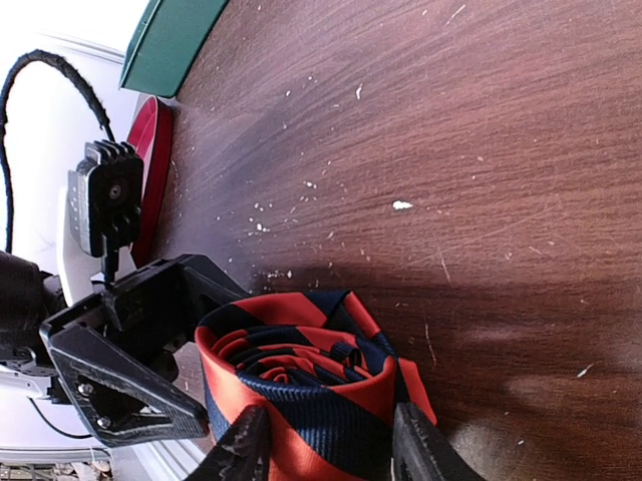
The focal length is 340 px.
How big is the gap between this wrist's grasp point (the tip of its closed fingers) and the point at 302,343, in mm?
37

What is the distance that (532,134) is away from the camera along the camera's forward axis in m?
0.10

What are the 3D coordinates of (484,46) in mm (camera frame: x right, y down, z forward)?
(66, -80, 116)

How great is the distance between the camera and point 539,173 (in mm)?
98

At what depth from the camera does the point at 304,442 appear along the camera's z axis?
3.21 inches

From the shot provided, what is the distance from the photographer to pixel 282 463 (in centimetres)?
8.4

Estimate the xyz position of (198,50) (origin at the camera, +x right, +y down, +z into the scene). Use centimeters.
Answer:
(-17.0, -25.0, 38.5)

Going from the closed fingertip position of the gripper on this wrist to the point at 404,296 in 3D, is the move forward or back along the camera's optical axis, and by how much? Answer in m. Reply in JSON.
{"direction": "forward", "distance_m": 0.040}

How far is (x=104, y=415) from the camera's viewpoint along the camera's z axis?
4.92 inches

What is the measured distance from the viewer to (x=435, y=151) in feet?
0.42

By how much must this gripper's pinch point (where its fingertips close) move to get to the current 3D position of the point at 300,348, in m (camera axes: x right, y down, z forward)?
(-0.011, -0.014, 0.029)

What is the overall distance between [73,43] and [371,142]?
3.137ft

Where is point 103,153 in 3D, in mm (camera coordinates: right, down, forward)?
(-102, -39, 130)

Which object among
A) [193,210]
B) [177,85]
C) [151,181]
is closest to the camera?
[193,210]

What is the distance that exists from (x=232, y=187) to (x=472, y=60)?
0.19 meters

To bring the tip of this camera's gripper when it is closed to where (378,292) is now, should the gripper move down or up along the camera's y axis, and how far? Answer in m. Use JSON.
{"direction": "up", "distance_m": 0.032}

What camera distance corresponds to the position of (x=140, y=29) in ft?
1.54

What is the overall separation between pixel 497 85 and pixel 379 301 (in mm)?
100

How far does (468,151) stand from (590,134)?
0.05m

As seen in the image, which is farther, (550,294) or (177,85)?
(177,85)

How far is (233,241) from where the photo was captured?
0.23 meters

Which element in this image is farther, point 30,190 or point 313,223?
point 30,190

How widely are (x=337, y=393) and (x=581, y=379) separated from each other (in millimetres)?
76

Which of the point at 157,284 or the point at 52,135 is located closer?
the point at 157,284

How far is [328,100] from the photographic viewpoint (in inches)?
7.14

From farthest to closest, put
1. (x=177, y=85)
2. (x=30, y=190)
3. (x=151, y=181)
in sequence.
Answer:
(x=30, y=190) > (x=177, y=85) > (x=151, y=181)

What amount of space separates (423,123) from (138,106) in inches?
31.82
